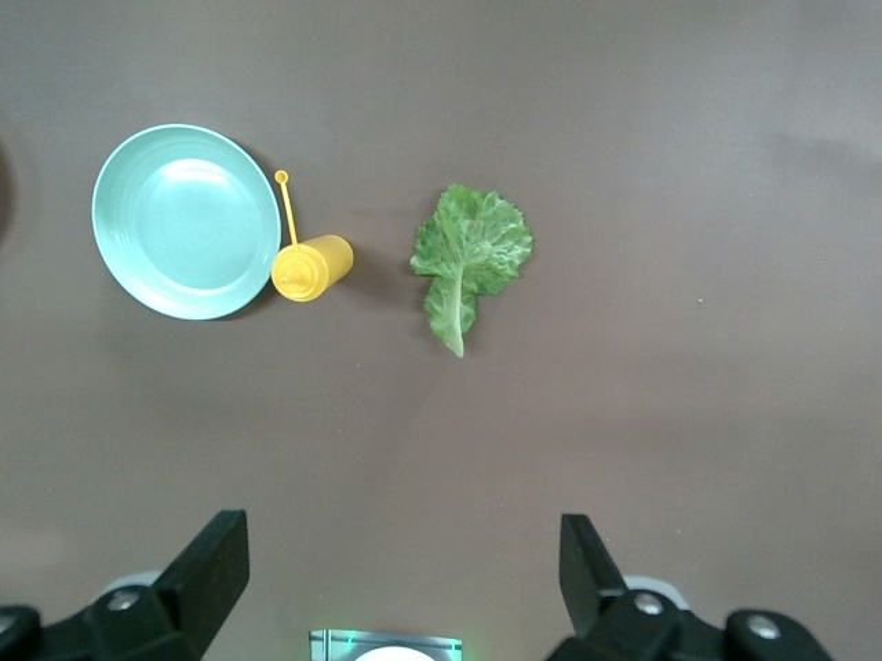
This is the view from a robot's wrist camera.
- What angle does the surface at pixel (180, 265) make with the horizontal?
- 2°.
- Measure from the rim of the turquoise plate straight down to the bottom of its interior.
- 20 millimetres.
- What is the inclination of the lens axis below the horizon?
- 77°.
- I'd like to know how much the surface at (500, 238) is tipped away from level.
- 13°.
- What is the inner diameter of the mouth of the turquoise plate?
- 185 millimetres.
